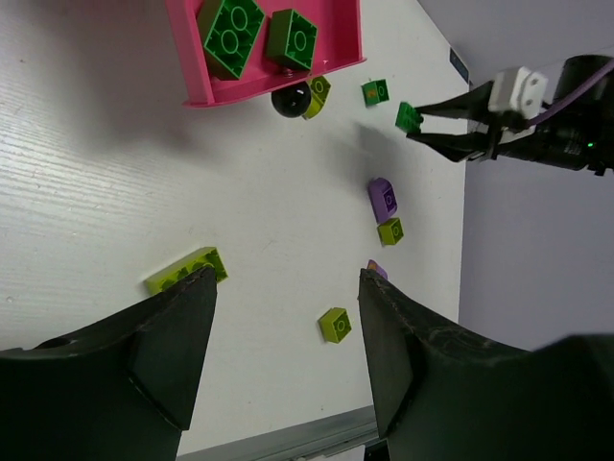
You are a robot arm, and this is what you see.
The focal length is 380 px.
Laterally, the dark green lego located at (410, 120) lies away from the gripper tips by 0.149 m to the right.
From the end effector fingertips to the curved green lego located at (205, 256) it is 0.207 m.
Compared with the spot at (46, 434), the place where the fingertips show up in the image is higher.
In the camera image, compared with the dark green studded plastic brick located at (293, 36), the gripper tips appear lower.
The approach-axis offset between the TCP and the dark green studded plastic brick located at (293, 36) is 0.197 m.
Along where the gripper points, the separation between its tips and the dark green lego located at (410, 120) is 0.351 m.
